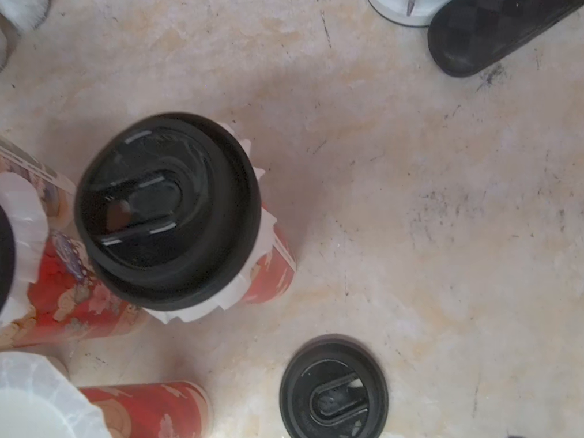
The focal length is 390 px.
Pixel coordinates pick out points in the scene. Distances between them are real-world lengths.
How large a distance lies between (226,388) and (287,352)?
0.062m

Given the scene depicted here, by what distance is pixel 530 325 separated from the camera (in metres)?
0.300

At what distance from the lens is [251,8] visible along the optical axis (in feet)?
1.425

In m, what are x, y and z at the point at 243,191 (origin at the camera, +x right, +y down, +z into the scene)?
(-0.021, -0.011, 0.179)

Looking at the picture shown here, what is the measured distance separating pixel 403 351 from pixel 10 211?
283mm

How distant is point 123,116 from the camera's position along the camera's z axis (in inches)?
16.84

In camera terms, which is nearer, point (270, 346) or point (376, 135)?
point (270, 346)

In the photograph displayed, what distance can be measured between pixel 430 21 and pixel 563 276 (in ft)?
0.818

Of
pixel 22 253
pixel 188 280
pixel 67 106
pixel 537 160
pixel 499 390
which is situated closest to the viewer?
pixel 188 280

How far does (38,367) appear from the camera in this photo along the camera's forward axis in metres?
0.178

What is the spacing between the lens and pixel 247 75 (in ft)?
1.354

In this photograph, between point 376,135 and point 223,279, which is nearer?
point 223,279

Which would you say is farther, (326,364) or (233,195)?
(326,364)

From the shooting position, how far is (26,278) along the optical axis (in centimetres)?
20.8

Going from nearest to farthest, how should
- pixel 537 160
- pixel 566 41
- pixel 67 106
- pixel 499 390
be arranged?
pixel 499 390
pixel 537 160
pixel 566 41
pixel 67 106

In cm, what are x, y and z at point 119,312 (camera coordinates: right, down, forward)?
(-13.4, 6.9, 30.4)

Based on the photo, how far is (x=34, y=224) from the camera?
0.216 metres

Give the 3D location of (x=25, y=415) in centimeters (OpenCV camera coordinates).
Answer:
(-12.1, 8.4, 17.4)

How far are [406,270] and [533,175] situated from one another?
5.27 inches

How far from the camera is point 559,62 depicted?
35.5 cm

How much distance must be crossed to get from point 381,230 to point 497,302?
4.34 inches

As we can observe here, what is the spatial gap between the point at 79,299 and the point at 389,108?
0.979 ft

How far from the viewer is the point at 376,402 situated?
0.291 meters
